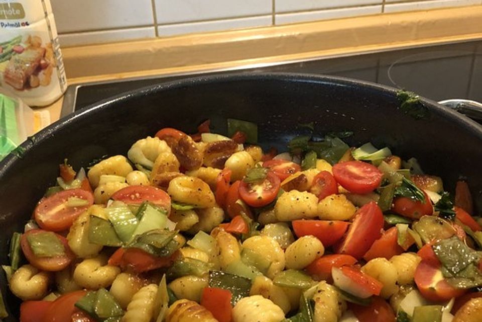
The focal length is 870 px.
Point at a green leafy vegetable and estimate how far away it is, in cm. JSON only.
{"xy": [156, 242], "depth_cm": 45.3}
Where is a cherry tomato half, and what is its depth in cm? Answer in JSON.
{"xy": [143, 195], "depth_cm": 48.8}
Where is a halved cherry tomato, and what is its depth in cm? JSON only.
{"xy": [139, 260], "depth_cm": 45.1}
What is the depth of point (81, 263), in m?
0.46
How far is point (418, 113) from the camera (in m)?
0.52
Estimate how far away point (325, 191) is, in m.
0.51
